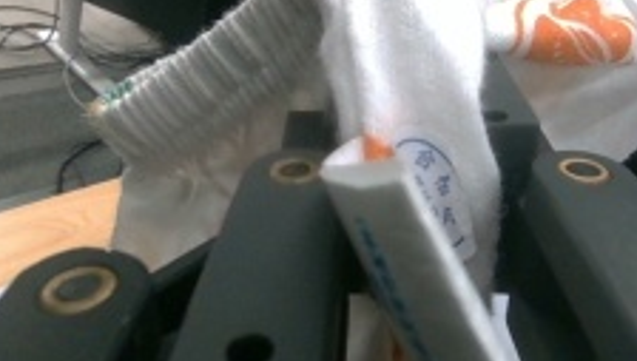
At what distance from the camera does the spot at pixel (427, 279) appear in inches?

The spot at pixel (427, 279) sits about 2.7 inches away.

Which is further off, the surface at (163, 228) or the surface at (473, 89)?

The surface at (163, 228) is the more distant one.

What margin of depth does the surface at (254, 123) have over the surface at (632, 203) in inches?

Roughly 2.1 inches farther from the camera.

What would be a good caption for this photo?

White knitted fabric with a ribbed edge and a printed label, seen up close between dark grey gripper parts.

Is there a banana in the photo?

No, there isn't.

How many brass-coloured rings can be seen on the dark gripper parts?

Three brass-coloured rings can be seen.

